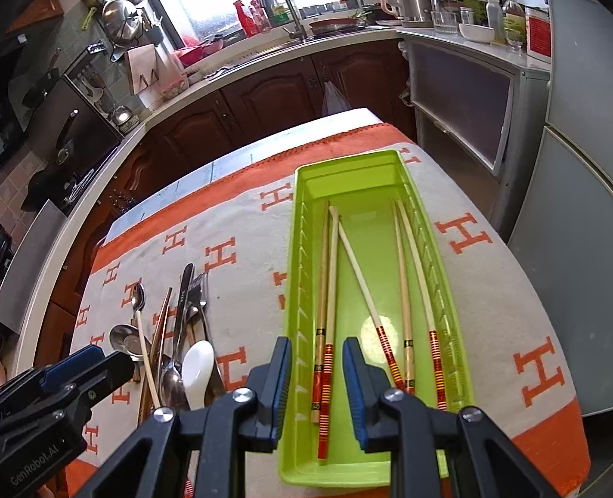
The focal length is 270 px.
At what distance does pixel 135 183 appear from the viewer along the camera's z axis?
2.550ft

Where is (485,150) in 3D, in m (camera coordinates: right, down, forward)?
(0.480, -0.286, 0.560)

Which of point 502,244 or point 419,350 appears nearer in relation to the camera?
point 419,350

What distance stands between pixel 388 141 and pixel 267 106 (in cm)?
75.7

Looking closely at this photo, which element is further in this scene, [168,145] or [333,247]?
[168,145]

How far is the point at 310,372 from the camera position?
181 millimetres

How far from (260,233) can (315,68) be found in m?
0.863

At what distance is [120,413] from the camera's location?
0.212 metres

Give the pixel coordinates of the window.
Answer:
(216, 1)

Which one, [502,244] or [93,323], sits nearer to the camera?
[502,244]

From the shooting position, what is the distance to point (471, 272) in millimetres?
201

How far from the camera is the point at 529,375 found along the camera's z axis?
0.128 m

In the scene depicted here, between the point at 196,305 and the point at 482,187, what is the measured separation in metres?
0.815

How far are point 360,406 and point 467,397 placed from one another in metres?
0.089

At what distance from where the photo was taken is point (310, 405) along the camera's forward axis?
0.542 feet

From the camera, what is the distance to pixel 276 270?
26.9cm

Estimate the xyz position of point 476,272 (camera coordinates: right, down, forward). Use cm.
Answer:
(15.2, 1.7, 19.9)

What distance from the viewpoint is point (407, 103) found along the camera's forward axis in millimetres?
956

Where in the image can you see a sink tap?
(295,15)
